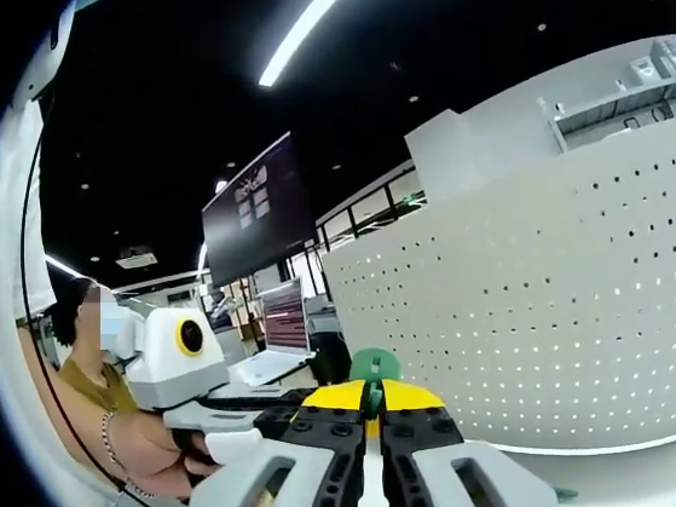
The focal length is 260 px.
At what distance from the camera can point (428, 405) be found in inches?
2.92

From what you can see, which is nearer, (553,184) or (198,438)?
(198,438)

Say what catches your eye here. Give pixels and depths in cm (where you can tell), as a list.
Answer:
- hook assembly (373, 366): 12.1 cm
- dark wall screen (258, 212): 77.8 cm
- white perforated mounting plate (547, 315): 19.5 cm
- seated person (87, 351)
- laptop (288, 327): 84.1 cm

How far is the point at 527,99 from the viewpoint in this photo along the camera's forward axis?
1742 mm

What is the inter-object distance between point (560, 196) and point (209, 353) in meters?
0.330

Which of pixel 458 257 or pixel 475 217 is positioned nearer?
pixel 475 217

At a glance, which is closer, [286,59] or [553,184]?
[553,184]

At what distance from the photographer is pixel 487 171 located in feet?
7.567

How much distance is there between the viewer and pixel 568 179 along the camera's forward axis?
16.0cm

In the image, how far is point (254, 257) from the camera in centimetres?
80.5

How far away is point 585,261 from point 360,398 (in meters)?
0.241

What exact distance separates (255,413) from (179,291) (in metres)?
5.856

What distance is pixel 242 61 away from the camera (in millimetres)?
1549

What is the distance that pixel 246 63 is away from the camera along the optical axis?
1.588 meters

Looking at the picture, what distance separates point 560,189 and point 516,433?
12.54 inches

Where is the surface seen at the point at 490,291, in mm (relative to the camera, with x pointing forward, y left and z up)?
(251, -171, -42)

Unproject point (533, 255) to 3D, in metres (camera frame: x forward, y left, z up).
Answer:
(0.204, -0.197, -0.001)

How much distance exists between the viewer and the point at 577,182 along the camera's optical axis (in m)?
0.153
